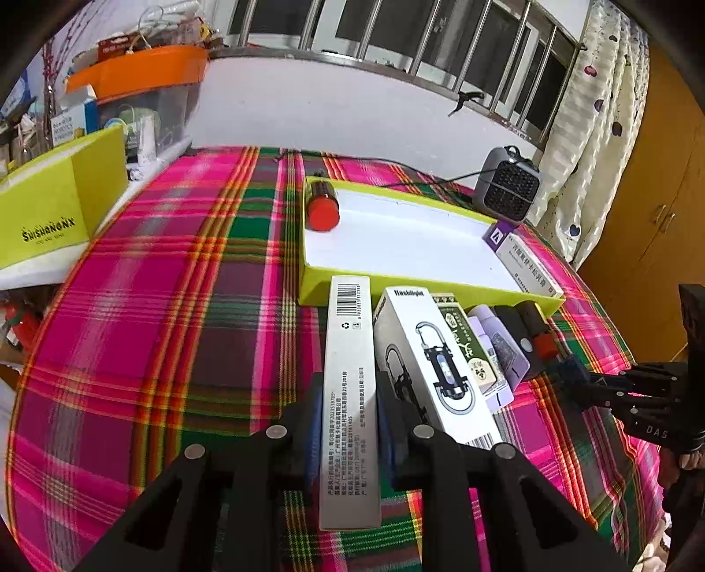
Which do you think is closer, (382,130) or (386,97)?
(386,97)

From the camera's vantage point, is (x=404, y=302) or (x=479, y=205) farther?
(x=479, y=205)

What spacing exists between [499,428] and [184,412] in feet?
0.634

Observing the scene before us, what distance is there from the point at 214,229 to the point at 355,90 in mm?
543

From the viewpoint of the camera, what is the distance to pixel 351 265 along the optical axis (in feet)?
0.727

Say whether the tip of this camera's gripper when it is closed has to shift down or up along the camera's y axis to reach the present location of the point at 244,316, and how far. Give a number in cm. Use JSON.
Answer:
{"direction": "up", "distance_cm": 3.0}

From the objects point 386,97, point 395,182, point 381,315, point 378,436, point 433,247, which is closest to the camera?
point 378,436

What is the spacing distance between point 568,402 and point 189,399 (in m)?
0.294

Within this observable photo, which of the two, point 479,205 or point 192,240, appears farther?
point 479,205

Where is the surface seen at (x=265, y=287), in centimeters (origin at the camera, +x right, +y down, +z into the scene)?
(-6.1, -1.5, 18.7)

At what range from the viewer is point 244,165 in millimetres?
346

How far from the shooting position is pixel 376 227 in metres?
0.274

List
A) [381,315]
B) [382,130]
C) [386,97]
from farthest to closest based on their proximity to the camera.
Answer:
1. [382,130]
2. [386,97]
3. [381,315]

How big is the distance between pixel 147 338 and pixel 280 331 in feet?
0.295

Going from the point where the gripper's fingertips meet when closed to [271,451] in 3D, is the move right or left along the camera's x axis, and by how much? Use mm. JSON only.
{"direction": "left", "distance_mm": 23}

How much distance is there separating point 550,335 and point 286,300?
0.220 metres

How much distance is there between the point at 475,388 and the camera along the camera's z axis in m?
0.117

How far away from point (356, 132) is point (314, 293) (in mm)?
590

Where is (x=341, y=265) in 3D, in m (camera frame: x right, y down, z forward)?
(-0.006, -0.036, 0.220)

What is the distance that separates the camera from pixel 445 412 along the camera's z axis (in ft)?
0.343

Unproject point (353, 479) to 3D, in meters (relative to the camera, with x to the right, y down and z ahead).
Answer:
(0.001, 0.060, 0.081)

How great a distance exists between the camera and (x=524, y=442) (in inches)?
5.67

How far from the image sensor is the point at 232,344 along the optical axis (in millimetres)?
151

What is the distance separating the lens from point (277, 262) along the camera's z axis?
209 mm

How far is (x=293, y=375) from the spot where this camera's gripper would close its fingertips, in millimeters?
36

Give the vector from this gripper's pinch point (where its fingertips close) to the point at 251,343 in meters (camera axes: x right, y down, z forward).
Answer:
(-0.059, -0.013, 0.024)

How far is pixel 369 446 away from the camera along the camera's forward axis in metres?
0.091
